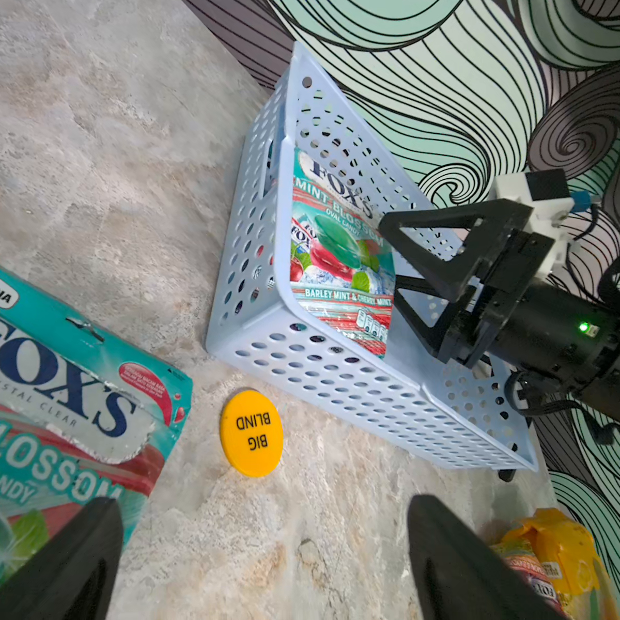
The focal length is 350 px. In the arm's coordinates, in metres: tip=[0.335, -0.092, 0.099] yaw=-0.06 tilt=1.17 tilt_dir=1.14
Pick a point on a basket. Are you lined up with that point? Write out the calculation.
Basket: at (436, 407)
Spot straight below the gripper: (125, 527)
Gap right in the picture ~ 0.173 m
Gap up in the picture ~ 0.069 m
Picture right, in the arm's axes = (cos(yaw), sin(yaw)) = (cos(-0.06), sin(-0.06)) = (0.998, -0.060)
Picture up, in the arm's axes = (-sin(yaw), cos(yaw)) = (0.060, 0.998)
Move = gap right * picture right + gap up * picture up = 0.173 * (0.998, -0.060) + 0.069 * (0.060, 0.998) = (0.177, 0.058) m
New position = tip + move = (0.335, -0.092) + (0.177, 0.058) = (0.512, -0.034) m
Distance to move = sqrt(0.177**2 + 0.058**2) = 0.186 m
Lined up (within 0.02 m)? 0.186 >= 0.02, so no
